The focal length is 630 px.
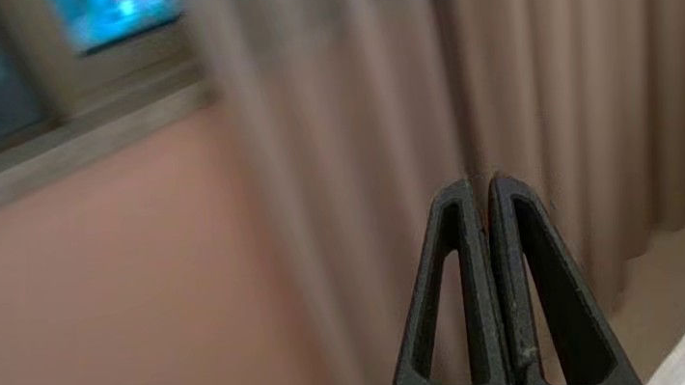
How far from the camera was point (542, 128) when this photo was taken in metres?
1.440

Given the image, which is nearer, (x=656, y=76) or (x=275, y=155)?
(x=275, y=155)

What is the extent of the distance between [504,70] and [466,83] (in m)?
0.082

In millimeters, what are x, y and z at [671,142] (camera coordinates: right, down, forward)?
(1021, -160, 1839)

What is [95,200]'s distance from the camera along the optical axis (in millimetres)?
1036

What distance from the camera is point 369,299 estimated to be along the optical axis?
1277 mm

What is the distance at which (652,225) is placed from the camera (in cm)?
194.3

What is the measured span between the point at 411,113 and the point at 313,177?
8.99 inches

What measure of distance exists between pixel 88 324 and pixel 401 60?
692 mm

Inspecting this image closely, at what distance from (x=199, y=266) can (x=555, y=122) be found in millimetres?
867

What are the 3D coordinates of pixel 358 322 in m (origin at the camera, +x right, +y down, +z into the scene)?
(0.034, 0.265, 1.268)

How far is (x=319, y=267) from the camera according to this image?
1.181 m

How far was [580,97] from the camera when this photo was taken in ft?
4.906

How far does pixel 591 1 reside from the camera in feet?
4.600

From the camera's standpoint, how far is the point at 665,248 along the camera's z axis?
77.08 inches

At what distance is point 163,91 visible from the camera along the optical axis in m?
1.043

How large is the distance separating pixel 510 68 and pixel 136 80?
2.198 feet

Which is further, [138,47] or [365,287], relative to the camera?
[365,287]

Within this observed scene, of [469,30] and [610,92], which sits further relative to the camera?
[610,92]

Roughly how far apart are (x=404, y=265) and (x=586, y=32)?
0.714 metres

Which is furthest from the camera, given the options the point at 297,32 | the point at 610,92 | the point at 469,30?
the point at 610,92

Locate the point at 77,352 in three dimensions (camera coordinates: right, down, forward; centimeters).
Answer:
(-42.6, 26.2, 106.4)

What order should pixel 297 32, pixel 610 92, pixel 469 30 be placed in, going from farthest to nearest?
pixel 610 92
pixel 469 30
pixel 297 32
